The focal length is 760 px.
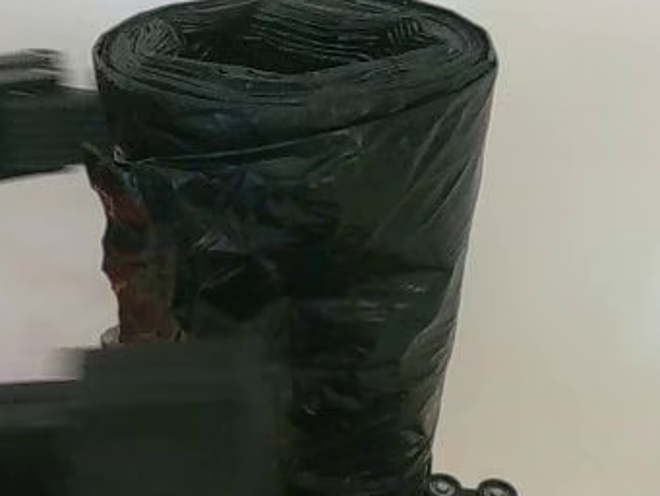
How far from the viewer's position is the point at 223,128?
81 mm

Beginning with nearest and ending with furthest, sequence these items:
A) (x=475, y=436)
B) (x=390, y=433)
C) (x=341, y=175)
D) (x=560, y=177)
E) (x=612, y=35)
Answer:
(x=341, y=175), (x=390, y=433), (x=612, y=35), (x=560, y=177), (x=475, y=436)

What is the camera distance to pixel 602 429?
241mm

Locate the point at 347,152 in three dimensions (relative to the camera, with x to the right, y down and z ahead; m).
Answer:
(0.002, -0.010, 0.082)

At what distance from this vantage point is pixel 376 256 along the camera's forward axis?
0.297 feet

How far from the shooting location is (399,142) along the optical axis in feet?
0.278

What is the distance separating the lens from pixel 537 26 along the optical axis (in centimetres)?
18.7

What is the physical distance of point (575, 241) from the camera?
0.213 metres

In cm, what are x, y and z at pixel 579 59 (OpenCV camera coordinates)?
(5.9, -4.5, 18.8)

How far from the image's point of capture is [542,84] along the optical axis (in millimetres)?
193

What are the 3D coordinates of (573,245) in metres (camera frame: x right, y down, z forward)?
(0.066, -0.001, 0.213)

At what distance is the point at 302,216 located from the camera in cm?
8.4

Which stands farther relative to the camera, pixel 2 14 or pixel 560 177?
pixel 2 14

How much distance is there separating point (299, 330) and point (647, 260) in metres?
0.144

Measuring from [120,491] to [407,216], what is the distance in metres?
0.044

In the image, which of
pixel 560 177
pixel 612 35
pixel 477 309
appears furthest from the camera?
pixel 477 309

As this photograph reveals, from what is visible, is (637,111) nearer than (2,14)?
Yes

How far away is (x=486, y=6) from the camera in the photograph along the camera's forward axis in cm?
18.9

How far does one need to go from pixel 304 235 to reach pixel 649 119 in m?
0.133

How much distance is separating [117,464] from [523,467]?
217 millimetres

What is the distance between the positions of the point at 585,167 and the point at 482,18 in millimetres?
46

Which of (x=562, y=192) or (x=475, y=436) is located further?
(x=475, y=436)

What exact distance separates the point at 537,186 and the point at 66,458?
0.541 feet
